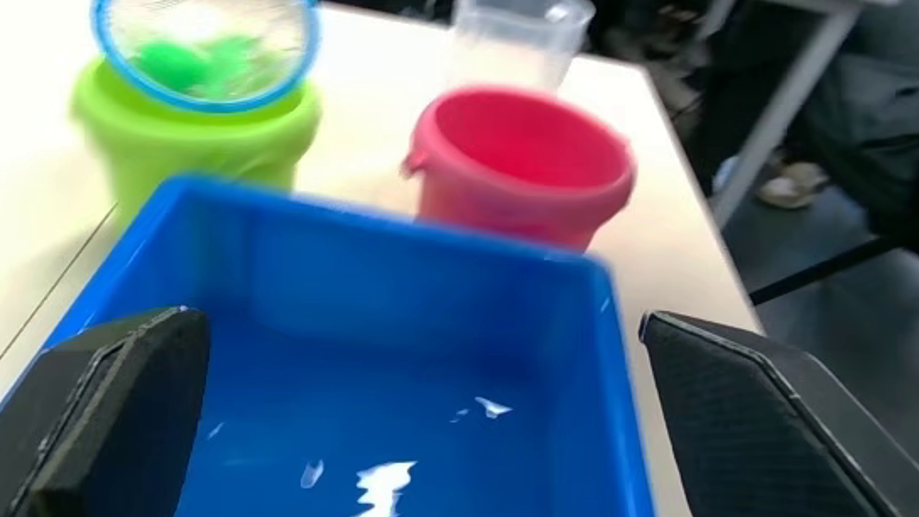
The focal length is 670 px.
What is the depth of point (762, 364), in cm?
7.3
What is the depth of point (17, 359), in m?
0.289
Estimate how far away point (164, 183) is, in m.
0.272
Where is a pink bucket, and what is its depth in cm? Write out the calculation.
Pixel: (482, 183)
Edge pixels: (414, 142), (632, 188)
Size in pixels = sqrt((632 - 414)^2 + (188 - 142)^2) = 223 px
Physical size ≈ 10.7 cm
Distance = focal length * physical size / size in pixels = 670 * 10.7 / 223 = 32.1 cm
